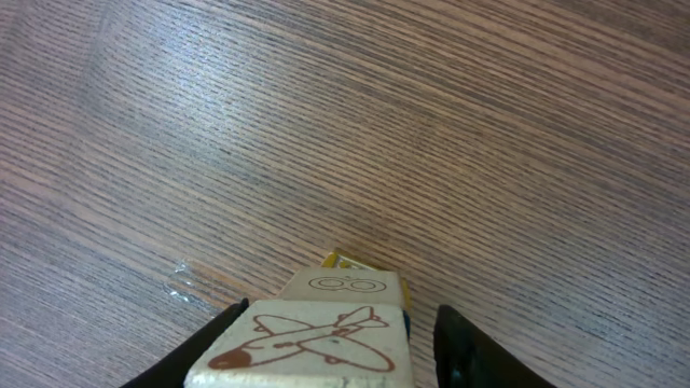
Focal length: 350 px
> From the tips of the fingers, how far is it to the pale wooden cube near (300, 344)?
3.7 cm
